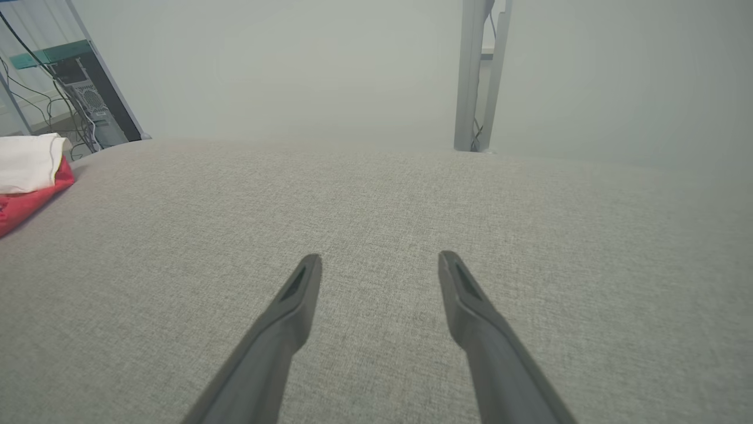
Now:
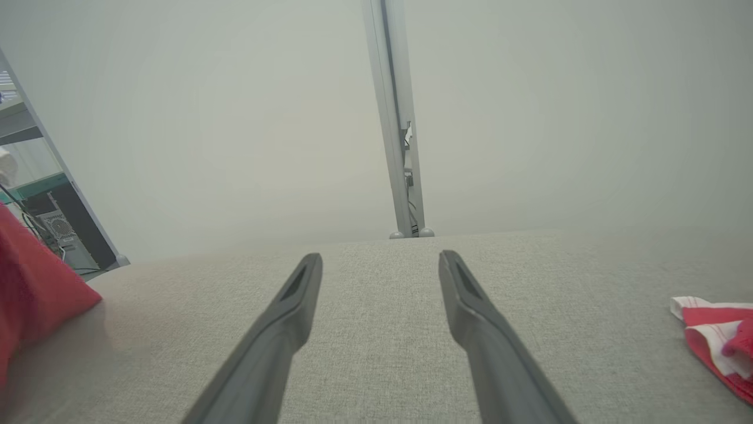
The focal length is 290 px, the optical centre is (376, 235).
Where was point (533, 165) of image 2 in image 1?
[669, 79]
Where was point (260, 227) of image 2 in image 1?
[290, 120]
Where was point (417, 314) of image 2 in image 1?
[499, 259]
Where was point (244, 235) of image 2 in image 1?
[272, 127]
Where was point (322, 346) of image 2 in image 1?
[345, 281]
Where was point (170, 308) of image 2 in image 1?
[161, 194]
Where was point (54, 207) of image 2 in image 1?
[84, 76]
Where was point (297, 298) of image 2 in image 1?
on the gripper
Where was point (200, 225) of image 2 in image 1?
[225, 109]
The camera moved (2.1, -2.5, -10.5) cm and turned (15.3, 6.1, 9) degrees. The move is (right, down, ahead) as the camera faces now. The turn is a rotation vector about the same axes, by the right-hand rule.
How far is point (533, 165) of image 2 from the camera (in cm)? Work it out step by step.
Same point in image 1: (669, 79)
Lens distortion: too large to triangulate
Estimated depth ≈ 60.7 cm
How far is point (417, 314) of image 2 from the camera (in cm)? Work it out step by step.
Same point in image 1: (499, 259)
Lens distortion: small
With the camera's turn undone = (499, 259) rotated by (-15.3, -6.1, -9) degrees = (477, 320)
Parallax in x = 477 - 417 = 60 px
Pixels from centre = 477 - 376 = 101 px
Depth = (focal length × move right - pixels from centre × move ahead) / parallax = (290 × 2.1 - 101 × (-10.5)) / 60 = (609 - (-1060.5)) / 60 = 1669.5 / 60 = 27.8 cm
